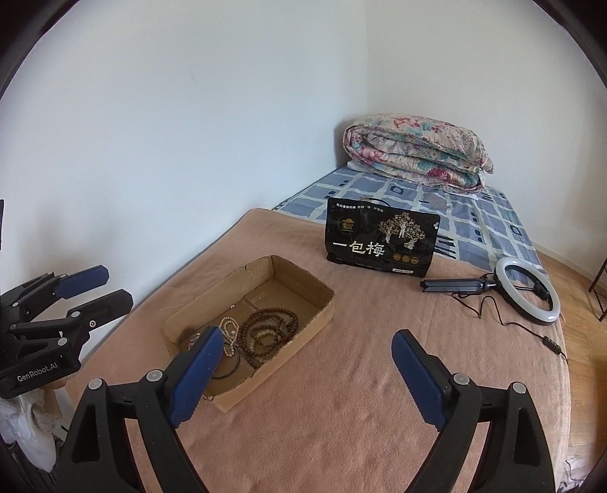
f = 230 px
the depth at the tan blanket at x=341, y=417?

268mm.

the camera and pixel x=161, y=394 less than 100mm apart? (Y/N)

Y.

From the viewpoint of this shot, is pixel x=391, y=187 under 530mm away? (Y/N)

N.

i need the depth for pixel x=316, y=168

983mm.

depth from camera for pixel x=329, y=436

247mm.

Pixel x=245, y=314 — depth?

412mm.

